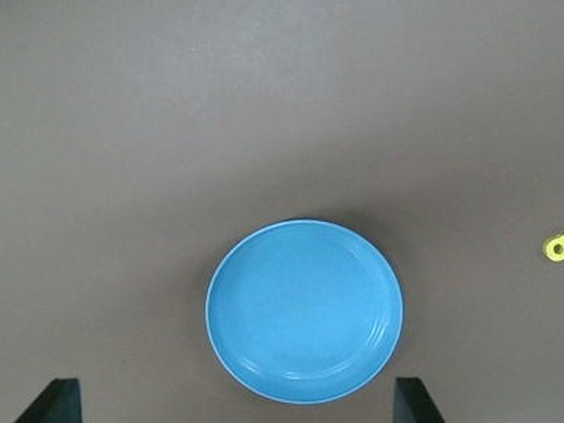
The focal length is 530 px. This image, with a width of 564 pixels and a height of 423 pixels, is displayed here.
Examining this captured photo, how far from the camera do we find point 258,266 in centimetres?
54.2

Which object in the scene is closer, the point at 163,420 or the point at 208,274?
the point at 208,274

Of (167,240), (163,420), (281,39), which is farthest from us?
(163,420)

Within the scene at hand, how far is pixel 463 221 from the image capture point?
0.54 meters

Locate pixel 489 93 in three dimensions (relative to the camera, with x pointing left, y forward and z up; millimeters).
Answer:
(-202, 515, 115)

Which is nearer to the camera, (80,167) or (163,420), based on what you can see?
(80,167)

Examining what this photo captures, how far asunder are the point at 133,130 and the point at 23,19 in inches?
5.77

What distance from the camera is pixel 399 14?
49.7cm

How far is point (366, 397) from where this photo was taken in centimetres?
58.2

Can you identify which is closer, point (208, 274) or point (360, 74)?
point (360, 74)

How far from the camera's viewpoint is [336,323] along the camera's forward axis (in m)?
0.56

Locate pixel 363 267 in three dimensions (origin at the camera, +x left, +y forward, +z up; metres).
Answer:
(-0.082, 0.540, -0.056)

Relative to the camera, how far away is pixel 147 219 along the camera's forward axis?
538 mm

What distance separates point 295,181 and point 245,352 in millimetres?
186

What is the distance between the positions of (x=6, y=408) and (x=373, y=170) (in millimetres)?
472

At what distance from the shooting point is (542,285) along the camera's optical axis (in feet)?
1.83

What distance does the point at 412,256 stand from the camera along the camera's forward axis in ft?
1.80

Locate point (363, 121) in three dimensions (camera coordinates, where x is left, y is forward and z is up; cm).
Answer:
(-8.0, 51.9, 8.9)

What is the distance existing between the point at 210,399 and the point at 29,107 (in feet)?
1.17

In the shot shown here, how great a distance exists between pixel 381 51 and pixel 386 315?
0.26m

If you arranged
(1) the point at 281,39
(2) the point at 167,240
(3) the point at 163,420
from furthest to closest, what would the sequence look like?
(3) the point at 163,420
(2) the point at 167,240
(1) the point at 281,39

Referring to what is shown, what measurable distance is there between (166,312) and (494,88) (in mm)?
401

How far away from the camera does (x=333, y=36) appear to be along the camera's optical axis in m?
0.50
